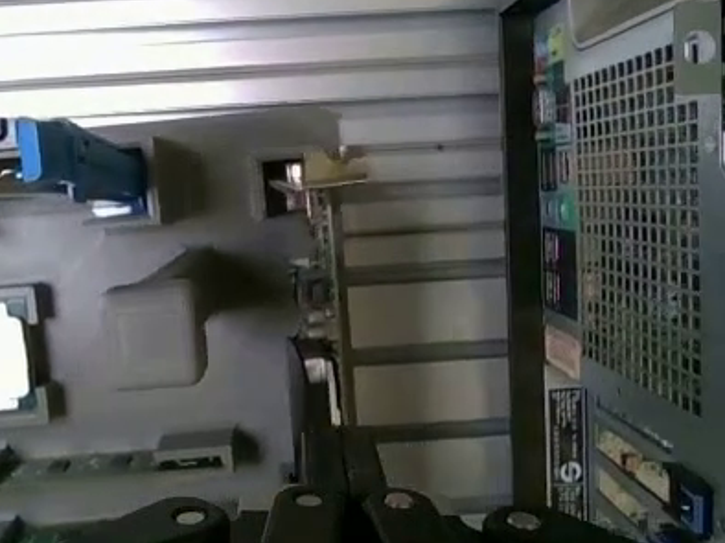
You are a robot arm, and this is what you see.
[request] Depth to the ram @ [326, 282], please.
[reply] 27.3 cm from the camera.
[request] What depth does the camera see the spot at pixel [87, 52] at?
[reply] The camera is 33.1 cm from the spot at pixel [87, 52].
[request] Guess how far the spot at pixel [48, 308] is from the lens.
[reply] 33.1 cm, roughly.
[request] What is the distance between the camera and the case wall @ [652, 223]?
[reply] Approximately 24.7 cm.
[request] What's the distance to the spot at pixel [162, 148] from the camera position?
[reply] Roughly 32.7 cm.
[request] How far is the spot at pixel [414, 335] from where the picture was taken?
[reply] Maybe 36.3 cm.
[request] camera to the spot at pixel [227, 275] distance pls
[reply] Estimated at 33.7 cm.
